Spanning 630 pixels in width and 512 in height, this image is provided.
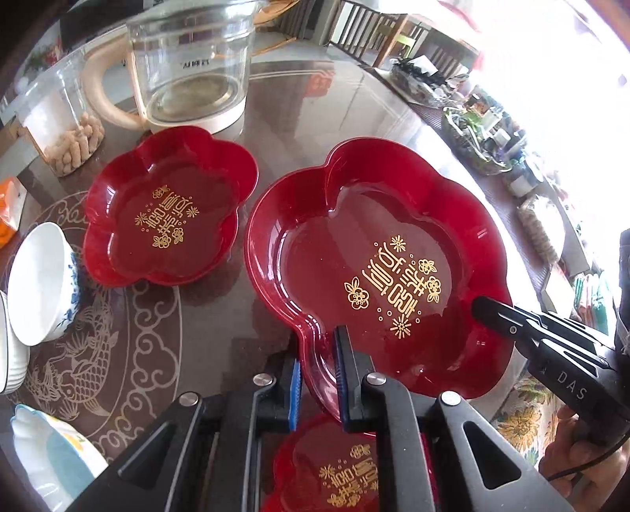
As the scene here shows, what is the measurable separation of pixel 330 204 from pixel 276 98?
0.904 feet

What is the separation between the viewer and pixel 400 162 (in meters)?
0.154

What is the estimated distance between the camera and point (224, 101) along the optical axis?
226 mm

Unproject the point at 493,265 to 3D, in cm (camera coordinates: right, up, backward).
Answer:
(12.8, 0.4, -14.5)

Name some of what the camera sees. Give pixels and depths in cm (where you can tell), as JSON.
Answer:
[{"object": "glass kettle", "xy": [189, 66]}, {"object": "red flower-shaped plate", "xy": [377, 268], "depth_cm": 15.5}, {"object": "light blue dish", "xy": [51, 457]}]

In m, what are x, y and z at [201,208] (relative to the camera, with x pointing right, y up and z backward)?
(-0.113, 0.060, -0.208)

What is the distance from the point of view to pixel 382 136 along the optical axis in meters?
0.328

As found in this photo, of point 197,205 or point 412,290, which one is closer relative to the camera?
point 412,290

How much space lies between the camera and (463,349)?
0.144 m

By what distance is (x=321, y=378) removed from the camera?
106 millimetres

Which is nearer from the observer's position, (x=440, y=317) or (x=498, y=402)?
(x=440, y=317)

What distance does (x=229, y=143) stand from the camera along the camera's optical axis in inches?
7.83

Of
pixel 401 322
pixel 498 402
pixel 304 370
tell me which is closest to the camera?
pixel 304 370

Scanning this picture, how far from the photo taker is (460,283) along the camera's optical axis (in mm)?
162

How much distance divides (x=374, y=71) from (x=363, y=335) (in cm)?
81.5

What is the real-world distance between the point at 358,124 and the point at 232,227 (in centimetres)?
27.4

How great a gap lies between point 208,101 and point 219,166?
10.5 centimetres

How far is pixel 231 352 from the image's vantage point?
0.597 feet
